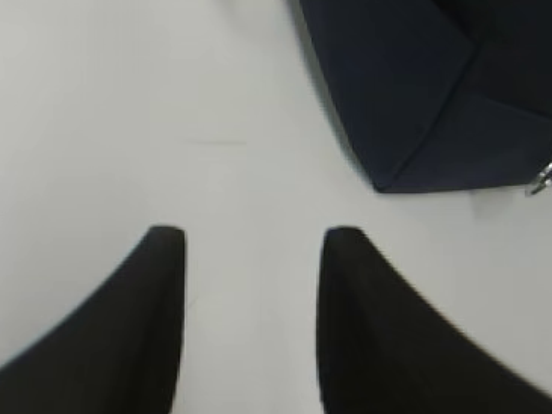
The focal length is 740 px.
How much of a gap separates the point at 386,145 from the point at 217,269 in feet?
0.370

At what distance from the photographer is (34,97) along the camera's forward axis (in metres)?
0.449

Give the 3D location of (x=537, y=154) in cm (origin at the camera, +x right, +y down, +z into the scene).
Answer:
(13.2, -2.7, 38.2)

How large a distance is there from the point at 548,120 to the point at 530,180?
0.064 m

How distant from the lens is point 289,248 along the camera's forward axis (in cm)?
40.2

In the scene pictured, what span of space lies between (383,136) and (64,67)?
0.681 feet

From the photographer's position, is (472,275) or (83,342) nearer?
(83,342)

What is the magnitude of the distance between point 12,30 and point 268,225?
0.222m

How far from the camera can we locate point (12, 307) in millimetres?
382

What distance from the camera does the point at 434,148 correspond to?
38.7 cm

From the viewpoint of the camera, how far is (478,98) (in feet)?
1.164

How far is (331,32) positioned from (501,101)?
4.69 inches

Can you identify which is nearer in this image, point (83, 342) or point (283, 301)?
point (83, 342)

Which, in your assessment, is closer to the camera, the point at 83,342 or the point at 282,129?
the point at 83,342

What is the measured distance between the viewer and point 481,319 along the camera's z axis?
38.5 cm

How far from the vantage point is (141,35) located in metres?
0.477

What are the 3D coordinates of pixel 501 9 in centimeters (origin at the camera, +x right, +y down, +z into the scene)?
(9.8, -8.6, 32.1)

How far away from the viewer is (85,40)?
0.474 meters

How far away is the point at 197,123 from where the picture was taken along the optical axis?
442 millimetres

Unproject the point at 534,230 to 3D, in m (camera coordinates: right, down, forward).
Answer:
(0.138, 0.012, 0.410)

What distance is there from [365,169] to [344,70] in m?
0.059
